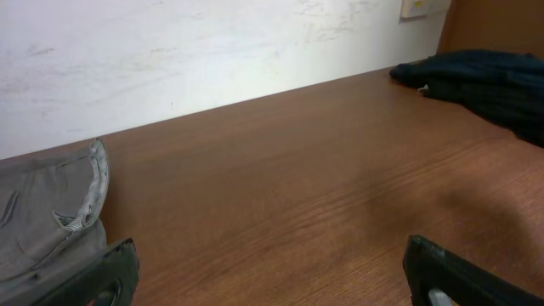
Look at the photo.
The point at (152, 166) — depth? Depth: 46.0 centimeters.
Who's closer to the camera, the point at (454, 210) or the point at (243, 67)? Going with the point at (454, 210).
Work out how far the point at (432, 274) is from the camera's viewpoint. Roughly 7.9 centimeters.
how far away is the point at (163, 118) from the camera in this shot The depth is 60.6 centimeters.
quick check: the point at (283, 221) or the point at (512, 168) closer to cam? I'd say the point at (283, 221).
